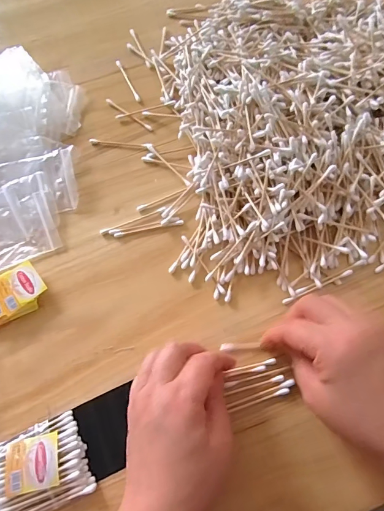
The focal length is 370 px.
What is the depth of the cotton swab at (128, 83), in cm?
44.7
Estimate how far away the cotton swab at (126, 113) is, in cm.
42.8
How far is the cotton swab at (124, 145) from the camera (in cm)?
41.1
